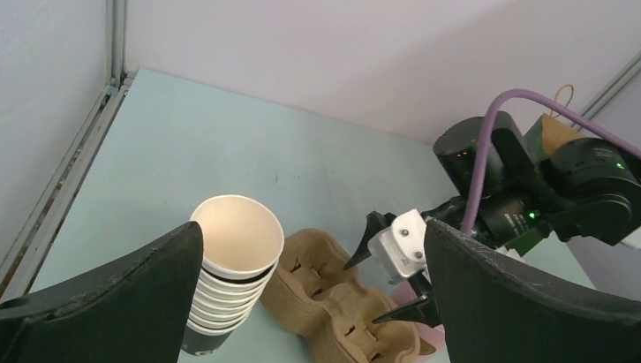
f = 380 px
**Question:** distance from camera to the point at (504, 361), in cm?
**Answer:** It's 8.7 cm away.

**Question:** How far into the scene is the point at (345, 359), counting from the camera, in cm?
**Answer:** That's 42.9 cm.

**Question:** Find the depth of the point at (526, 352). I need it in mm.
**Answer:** That's 78 mm.

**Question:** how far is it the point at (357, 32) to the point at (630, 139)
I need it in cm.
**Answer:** Somewhere around 74.7 cm.

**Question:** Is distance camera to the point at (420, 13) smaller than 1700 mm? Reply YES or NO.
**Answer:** YES.

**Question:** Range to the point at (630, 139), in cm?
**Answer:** Its depth is about 95.7 cm.

